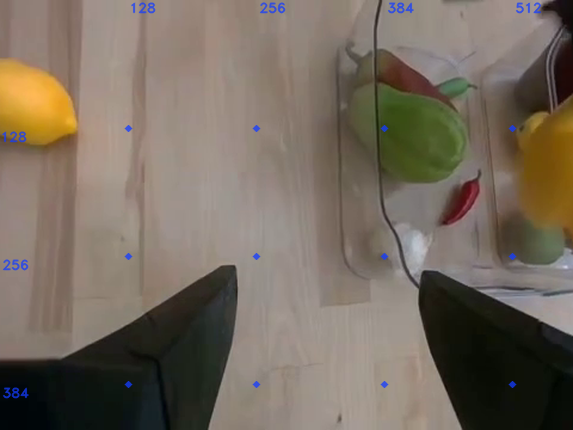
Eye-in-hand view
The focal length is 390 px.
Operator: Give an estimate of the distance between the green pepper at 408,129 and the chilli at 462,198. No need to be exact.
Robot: Estimated: 11cm.
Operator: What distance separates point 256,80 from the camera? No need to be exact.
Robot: 34cm from the camera.
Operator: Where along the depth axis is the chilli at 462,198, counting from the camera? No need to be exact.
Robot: I'd say 37cm.
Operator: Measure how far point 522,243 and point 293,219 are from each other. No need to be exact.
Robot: It's about 23cm.
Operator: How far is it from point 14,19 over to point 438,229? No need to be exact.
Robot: My estimate is 39cm.
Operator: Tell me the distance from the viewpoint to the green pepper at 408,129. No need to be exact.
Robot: It's roughly 31cm from the lens.
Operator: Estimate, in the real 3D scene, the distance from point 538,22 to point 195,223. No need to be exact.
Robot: Around 47cm, point to point.
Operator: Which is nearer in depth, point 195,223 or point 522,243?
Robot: I'd say point 195,223.
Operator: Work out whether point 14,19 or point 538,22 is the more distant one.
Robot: Looks like point 538,22.
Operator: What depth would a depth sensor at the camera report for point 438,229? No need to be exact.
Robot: Roughly 37cm from the viewpoint.
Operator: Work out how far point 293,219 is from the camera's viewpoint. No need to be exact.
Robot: Around 33cm.
